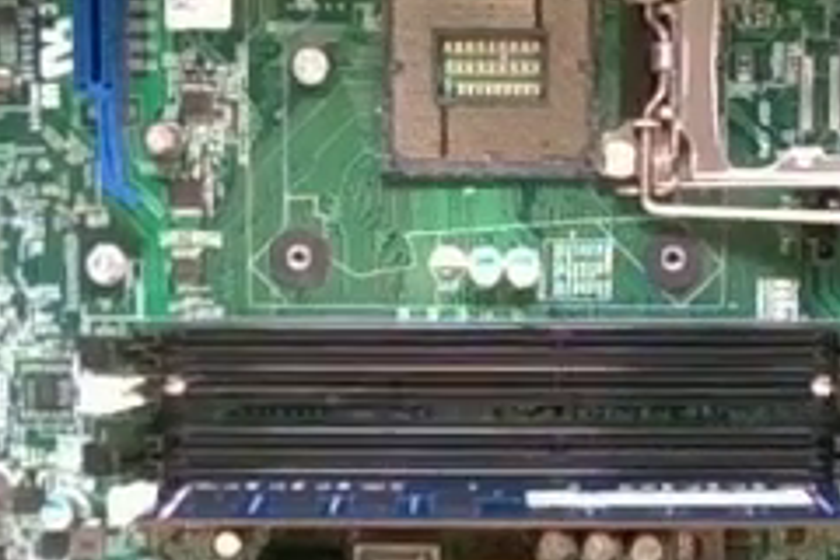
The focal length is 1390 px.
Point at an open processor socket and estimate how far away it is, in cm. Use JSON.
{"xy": [509, 68], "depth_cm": 27.4}
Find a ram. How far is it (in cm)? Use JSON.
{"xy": [509, 495], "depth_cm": 26.6}
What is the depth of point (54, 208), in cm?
27.9
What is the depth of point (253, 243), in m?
0.279
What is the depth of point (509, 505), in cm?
26.0
